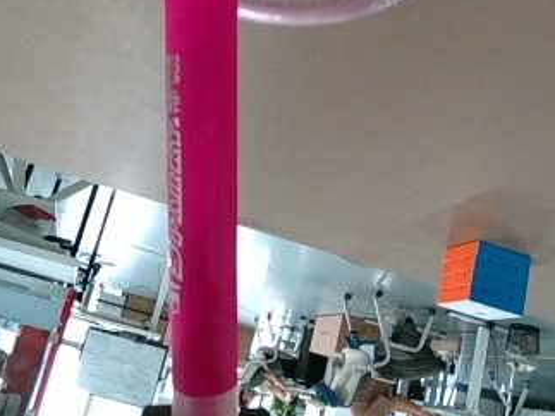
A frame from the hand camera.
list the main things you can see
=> pink marker, puzzle cube, table, chairs, whiteboard, cardboard boxes
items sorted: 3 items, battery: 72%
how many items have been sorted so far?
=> 3 items
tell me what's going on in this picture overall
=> it's an upside-down view of a tabletop in a busy room, with a bright pink pen-like object right up close to the camera. a colorful puzzle cube sits near the table's edge. chairs, boxes and a whiteboard can be seen in the background.
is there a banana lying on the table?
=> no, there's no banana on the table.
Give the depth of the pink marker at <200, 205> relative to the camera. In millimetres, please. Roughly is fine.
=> 132
